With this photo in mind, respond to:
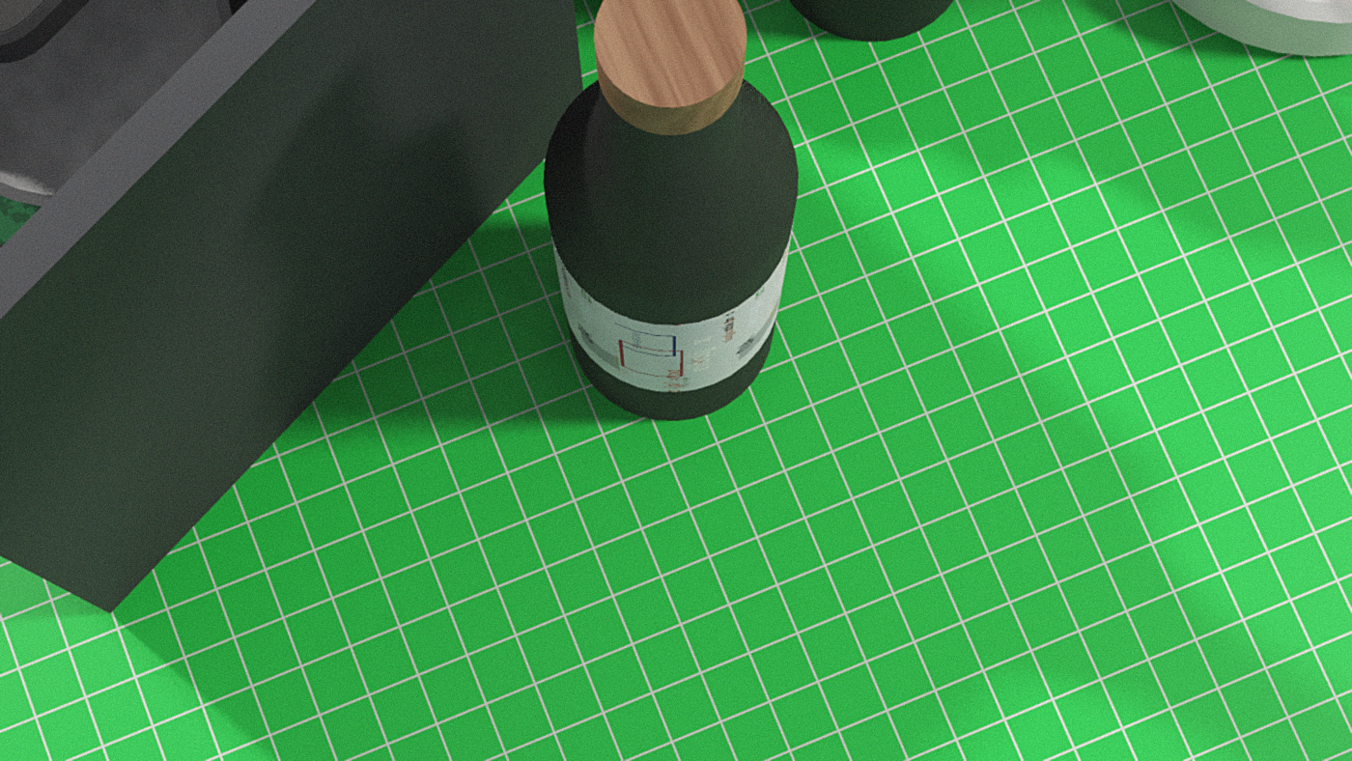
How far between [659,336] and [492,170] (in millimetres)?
107

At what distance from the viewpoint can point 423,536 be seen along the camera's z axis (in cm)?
67.7

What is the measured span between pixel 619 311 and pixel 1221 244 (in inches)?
8.50

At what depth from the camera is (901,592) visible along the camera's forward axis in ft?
2.210

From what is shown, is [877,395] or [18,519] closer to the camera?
[18,519]

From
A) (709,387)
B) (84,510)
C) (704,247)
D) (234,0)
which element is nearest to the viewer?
(704,247)

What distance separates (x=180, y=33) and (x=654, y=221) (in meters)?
0.137

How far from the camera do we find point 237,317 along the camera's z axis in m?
0.578

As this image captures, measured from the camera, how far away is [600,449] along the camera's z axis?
68.2 centimetres

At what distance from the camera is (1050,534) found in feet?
2.222

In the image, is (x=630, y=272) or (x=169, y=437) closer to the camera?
(x=630, y=272)

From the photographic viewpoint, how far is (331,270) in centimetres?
61.3

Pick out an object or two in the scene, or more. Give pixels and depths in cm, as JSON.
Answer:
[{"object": "bottle", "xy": [670, 210], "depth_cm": 51.9}]

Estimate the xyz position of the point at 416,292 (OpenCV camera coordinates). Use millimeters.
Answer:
(-76, -26, 692)

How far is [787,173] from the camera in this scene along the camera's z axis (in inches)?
21.57

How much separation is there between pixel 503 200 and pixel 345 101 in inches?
6.55

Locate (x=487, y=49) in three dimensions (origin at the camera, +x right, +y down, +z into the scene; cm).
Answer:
(-4.7, -8.2, 58.7)

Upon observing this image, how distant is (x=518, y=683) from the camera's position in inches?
26.29
